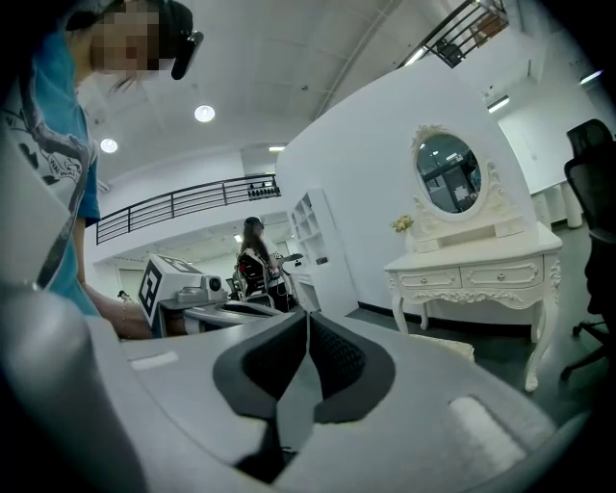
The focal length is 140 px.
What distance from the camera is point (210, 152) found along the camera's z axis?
3526mm

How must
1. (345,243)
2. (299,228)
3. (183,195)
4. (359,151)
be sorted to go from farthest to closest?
(183,195)
(299,228)
(345,243)
(359,151)

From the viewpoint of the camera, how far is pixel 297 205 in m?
2.465

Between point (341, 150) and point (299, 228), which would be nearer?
point (341, 150)

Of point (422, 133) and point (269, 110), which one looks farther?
point (269, 110)

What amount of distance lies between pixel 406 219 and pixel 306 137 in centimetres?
200.3

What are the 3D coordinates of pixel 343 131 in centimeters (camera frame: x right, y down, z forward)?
(39.5, -123.2, 138.1)

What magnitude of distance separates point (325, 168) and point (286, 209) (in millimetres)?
2045

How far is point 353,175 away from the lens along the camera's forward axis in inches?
57.68

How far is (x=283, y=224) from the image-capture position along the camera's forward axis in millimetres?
4710

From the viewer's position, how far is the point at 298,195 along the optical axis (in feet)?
9.209

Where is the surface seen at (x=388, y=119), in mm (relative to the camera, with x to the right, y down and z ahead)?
(663, -1002, 899)

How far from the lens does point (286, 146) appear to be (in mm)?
2818

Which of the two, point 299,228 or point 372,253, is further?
point 299,228

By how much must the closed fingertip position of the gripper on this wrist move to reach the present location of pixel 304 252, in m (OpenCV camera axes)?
(-0.055, 0.165, 2.688)

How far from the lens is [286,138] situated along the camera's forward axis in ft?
14.024

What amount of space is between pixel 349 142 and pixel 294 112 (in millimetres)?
4211

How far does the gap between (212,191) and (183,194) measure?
0.829m

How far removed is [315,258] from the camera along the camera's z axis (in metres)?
2.582

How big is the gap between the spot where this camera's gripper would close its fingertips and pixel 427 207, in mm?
1203

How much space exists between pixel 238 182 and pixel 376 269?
13.158 ft

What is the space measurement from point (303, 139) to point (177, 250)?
204.75 inches

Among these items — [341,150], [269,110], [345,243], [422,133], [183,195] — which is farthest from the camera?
[269,110]

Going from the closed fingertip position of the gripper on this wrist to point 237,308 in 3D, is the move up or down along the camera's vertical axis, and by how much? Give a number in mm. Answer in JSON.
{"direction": "down", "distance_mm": 36}

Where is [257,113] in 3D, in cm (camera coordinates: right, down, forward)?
(-154.4, -393.9, 347.7)

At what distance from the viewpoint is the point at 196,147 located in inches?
128.13

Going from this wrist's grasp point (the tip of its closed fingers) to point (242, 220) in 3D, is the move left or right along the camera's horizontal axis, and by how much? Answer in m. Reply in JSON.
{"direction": "left", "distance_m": 1.698}
